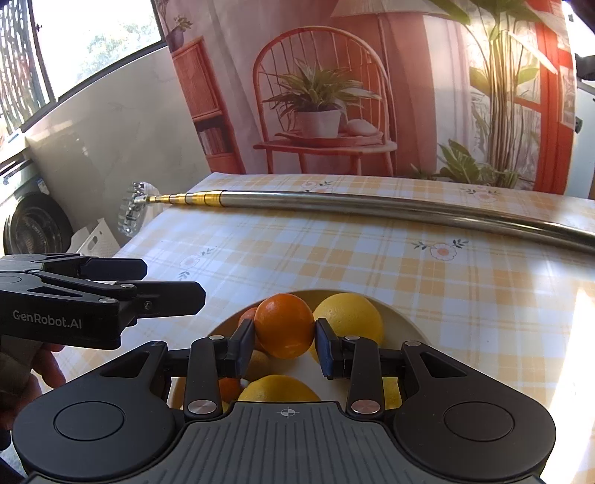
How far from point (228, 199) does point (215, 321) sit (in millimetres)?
243

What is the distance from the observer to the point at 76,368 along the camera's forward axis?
258mm

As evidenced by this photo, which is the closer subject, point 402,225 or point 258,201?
point 402,225

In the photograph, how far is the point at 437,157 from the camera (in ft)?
2.004

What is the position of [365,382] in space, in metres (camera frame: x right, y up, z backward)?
(0.022, -0.033, -0.068)

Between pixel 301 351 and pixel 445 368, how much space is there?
0.251 feet

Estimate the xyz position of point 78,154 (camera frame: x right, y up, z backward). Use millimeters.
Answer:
(-1030, 526, -1025)

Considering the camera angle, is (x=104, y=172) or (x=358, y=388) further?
(x=104, y=172)

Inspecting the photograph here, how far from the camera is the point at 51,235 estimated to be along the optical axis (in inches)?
40.99

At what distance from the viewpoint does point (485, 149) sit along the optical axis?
0.510 m

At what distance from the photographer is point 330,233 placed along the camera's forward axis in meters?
0.346

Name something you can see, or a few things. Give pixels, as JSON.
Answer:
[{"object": "washing machine", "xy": [33, 227]}]

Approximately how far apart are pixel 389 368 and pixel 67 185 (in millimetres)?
1596

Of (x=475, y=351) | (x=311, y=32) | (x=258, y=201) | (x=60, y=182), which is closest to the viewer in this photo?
(x=475, y=351)

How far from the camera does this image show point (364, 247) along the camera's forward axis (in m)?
0.311

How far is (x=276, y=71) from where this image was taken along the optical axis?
0.660 m

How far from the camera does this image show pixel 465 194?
1.152 ft
